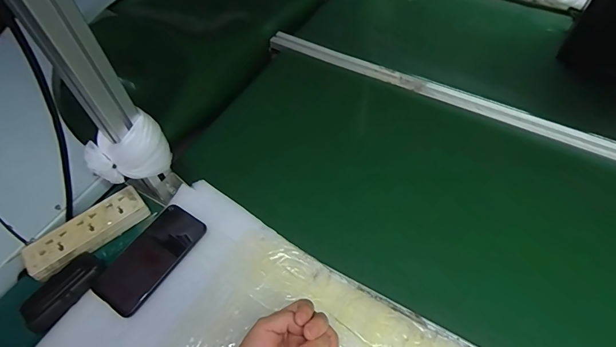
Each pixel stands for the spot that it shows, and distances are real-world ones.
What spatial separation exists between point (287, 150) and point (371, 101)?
7.63 inches

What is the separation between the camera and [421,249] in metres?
0.774

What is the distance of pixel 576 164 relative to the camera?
65.7 centimetres

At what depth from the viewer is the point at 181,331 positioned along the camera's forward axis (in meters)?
0.477

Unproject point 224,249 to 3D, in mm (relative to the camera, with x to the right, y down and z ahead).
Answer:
(-123, 112, 537)

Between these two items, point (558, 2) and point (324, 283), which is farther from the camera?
point (558, 2)

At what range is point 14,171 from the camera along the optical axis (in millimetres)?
665

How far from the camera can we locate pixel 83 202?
58.6cm

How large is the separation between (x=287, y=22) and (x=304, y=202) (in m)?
0.456

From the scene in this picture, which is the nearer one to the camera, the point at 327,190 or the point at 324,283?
the point at 324,283

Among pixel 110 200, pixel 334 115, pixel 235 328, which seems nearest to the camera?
pixel 235 328

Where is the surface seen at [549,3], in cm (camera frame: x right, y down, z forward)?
(58.3, -41.0, 88.0)

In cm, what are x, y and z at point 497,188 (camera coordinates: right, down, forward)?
(38.0, 3.0, 73.3)

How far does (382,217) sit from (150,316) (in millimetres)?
492

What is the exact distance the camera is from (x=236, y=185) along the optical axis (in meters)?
0.715

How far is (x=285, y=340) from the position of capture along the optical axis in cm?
40.4

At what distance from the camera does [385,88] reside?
0.728 meters

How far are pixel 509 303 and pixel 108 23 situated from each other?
108.6 cm

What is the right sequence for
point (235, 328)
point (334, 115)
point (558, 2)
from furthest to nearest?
point (558, 2)
point (334, 115)
point (235, 328)

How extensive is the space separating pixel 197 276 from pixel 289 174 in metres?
0.297

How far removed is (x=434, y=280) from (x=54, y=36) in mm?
769

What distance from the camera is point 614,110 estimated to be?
0.782 metres

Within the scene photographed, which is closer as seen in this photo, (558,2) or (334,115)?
(334,115)
